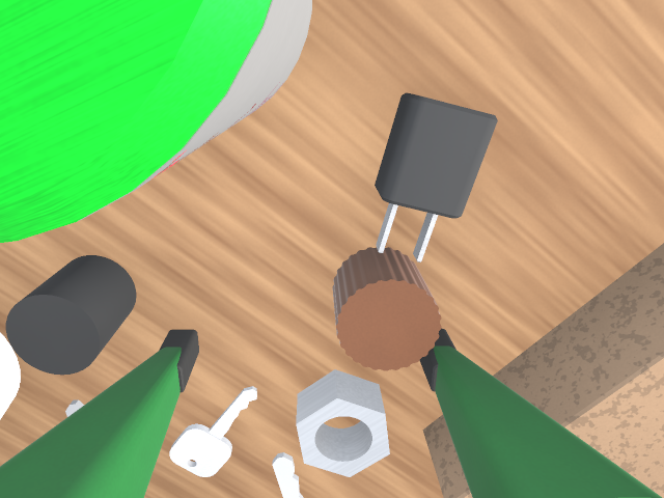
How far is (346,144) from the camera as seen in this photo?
0.481 feet

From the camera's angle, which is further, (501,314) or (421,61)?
(501,314)

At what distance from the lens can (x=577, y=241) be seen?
162mm

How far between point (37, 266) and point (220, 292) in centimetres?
6.5

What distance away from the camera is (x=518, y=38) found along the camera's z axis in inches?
5.42

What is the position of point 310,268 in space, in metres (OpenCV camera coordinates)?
(-0.008, 0.007, 0.161)

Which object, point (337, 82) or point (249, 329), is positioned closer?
point (337, 82)

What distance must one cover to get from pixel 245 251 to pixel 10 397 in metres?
0.107

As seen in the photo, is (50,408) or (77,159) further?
(50,408)

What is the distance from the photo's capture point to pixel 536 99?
14.4 centimetres

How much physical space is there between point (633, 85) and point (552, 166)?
31mm

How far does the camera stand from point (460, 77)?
0.141 metres

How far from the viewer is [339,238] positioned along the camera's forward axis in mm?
158

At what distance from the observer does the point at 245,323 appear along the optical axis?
0.552 ft

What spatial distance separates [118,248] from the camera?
0.156m

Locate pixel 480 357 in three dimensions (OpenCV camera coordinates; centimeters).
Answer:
(5.6, 4.1, 17.7)

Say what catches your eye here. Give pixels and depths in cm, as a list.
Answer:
- plug (431, 162): 12.9 cm
- cap (384, 310): 13.8 cm
- box (643, 379): 13.8 cm
- key (210, 440): 18.4 cm
- nut (347, 441): 18.0 cm

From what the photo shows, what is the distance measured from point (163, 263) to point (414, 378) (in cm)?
10.4
